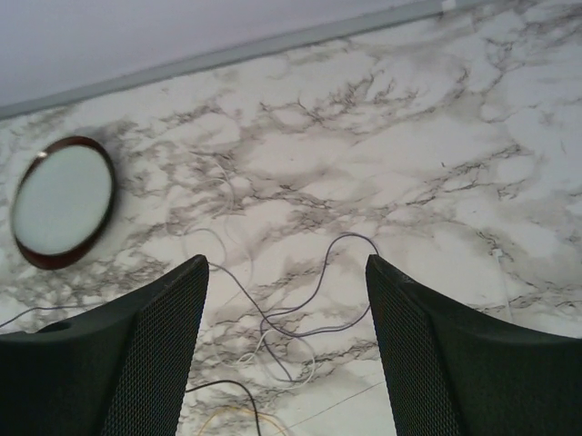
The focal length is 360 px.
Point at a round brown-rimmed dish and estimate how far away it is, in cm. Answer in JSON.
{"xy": [57, 261], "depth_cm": 50.5}
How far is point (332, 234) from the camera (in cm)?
40.8
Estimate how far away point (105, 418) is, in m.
0.070
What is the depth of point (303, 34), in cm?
48.3
